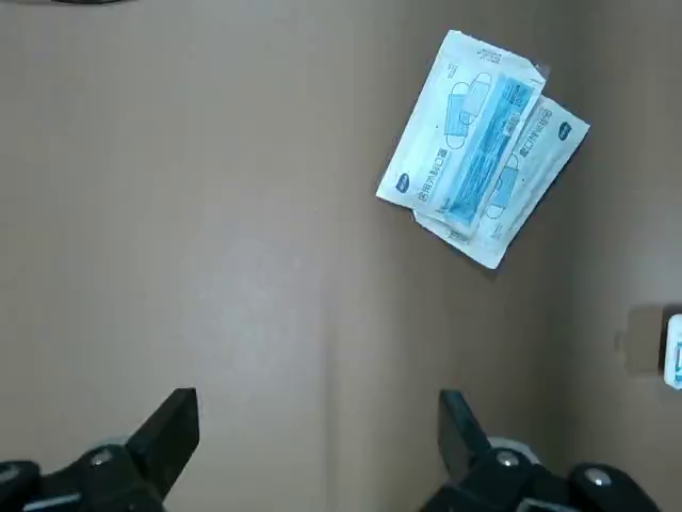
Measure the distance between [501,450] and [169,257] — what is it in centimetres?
57.8

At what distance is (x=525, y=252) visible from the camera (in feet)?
1.994

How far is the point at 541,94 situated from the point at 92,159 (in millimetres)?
640

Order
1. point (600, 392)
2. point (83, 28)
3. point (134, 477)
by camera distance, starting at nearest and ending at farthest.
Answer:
1. point (134, 477)
2. point (83, 28)
3. point (600, 392)

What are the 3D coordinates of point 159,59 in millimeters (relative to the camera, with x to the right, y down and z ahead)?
(-253, -279, 565)

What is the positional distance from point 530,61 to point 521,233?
24.1cm

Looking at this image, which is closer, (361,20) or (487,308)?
(361,20)

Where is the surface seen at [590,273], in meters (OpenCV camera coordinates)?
(0.371, 0.017, 0.614)

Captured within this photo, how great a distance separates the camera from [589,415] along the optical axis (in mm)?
642

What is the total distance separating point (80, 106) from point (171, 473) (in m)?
0.617

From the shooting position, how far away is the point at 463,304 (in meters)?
0.615

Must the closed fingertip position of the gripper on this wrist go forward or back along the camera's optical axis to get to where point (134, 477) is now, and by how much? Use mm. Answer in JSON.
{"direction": "back", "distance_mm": 67}

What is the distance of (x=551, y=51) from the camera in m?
0.574

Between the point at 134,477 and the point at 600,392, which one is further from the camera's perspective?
the point at 600,392

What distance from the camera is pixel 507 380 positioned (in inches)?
24.86

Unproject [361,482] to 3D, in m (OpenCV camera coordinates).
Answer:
(0.030, 0.347, 0.647)

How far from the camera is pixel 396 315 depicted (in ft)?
2.019

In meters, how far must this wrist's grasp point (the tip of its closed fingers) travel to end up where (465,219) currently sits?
0.467

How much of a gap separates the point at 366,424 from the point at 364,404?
0.103ft

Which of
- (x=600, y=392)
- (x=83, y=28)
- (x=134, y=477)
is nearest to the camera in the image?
(x=134, y=477)

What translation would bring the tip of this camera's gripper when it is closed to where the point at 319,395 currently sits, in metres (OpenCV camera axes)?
(-0.028, 0.152, 0.472)

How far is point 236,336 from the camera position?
0.614m

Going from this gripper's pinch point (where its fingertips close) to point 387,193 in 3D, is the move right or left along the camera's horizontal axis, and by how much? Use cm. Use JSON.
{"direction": "right", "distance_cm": 7.1}

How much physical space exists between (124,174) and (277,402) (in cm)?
40.1

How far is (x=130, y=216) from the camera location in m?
0.589

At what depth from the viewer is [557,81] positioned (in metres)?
0.579

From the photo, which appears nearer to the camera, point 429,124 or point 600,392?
point 429,124
